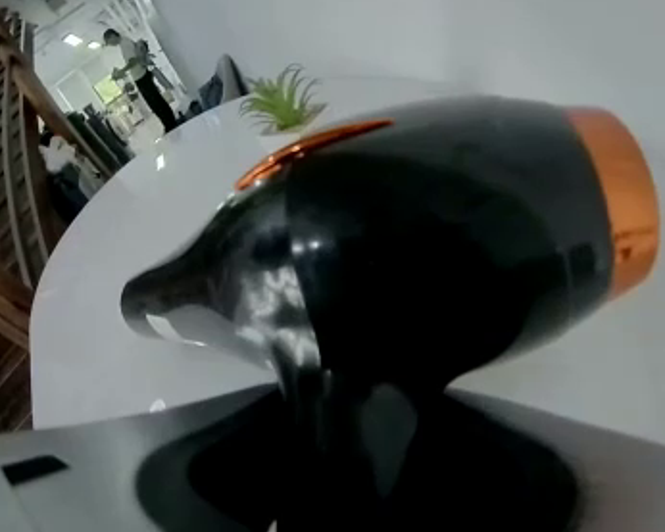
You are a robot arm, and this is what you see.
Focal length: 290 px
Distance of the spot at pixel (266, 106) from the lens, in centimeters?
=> roughly 22 cm
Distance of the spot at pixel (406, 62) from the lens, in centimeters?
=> roughly 29 cm
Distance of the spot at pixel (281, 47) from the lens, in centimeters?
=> roughly 53 cm
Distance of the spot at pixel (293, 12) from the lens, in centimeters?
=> roughly 40 cm
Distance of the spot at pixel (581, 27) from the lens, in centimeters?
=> roughly 12 cm
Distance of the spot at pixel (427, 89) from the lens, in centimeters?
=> roughly 27 cm
